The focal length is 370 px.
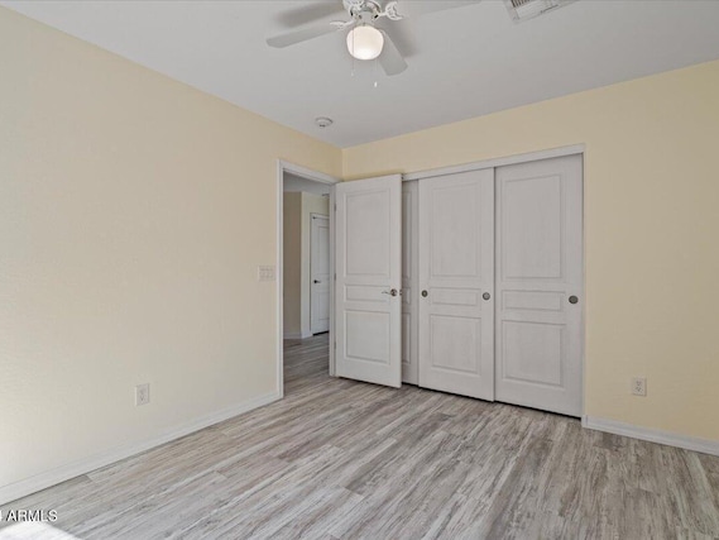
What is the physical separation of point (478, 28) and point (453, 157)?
1.41m

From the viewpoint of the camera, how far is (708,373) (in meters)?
2.30

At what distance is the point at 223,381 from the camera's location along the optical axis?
2947mm

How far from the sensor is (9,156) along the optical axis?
194cm

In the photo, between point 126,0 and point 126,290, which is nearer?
point 126,0

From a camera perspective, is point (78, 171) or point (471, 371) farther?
point (471, 371)

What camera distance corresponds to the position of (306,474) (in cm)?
212

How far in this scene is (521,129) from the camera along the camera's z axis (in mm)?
3010

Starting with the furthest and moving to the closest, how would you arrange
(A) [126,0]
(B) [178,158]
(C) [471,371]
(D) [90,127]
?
(C) [471,371] > (B) [178,158] > (D) [90,127] > (A) [126,0]

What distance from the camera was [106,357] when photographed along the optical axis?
2295mm

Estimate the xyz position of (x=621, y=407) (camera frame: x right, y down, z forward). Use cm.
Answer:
(185, 97, 257)

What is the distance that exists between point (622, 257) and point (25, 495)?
12.5 ft

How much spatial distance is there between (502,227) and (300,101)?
1.97m

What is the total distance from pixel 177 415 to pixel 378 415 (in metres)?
1.47

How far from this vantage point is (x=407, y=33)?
81.5 inches

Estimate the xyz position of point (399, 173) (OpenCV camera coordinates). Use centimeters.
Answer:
(40, -95, 368)

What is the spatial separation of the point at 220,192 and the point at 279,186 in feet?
2.02

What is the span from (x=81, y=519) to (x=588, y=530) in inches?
91.1

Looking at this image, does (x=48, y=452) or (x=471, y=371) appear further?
(x=471, y=371)

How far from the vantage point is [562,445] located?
94.9 inches

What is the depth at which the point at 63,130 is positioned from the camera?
7.00 feet

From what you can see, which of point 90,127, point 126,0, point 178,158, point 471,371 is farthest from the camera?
point 471,371

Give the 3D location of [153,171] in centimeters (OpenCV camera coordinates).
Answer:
(-137, -66, 252)
